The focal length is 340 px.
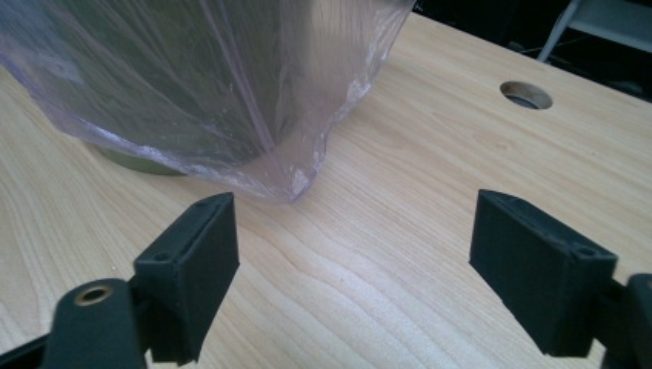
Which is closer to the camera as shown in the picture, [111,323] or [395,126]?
[111,323]

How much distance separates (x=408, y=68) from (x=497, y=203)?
28.5 centimetres

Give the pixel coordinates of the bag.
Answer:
(223, 93)

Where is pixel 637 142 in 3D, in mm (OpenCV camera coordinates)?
(269, -36, 286)

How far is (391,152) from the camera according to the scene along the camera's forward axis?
0.252m

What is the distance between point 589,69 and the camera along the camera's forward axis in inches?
65.84

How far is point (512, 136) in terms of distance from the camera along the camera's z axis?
0.279 meters

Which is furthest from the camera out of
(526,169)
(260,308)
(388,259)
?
(526,169)

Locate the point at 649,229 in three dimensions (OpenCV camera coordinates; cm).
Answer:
(21.5, 3.0, 22.1)

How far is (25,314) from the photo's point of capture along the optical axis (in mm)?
157

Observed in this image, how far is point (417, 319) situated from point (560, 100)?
0.924ft

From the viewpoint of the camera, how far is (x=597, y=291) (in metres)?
0.065

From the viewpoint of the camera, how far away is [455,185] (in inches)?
9.27

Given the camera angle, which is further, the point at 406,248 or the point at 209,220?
the point at 406,248

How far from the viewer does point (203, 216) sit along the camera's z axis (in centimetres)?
8.2

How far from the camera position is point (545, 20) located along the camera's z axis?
157.7 centimetres

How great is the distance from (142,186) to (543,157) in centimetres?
29.5

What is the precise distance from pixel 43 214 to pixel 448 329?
0.234 metres
